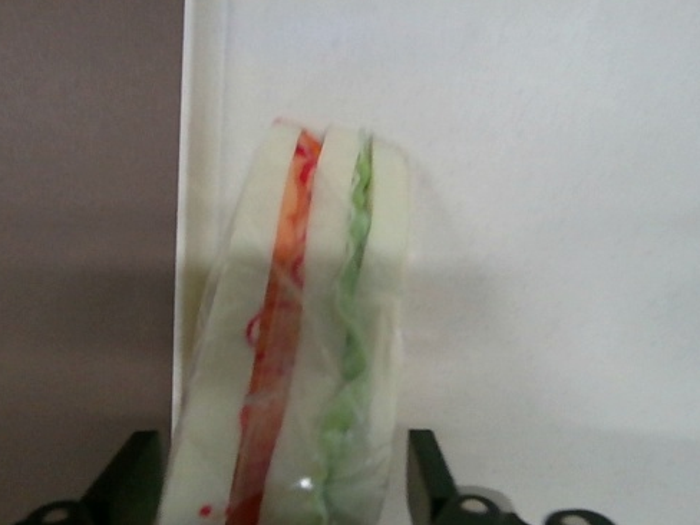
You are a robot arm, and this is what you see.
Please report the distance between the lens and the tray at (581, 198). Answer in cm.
About 18.2 cm
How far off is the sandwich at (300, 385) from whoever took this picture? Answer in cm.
About 13.9 cm
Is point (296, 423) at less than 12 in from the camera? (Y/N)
Y
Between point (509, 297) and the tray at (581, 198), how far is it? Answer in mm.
About 40 mm
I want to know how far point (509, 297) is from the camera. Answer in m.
About 0.190 m
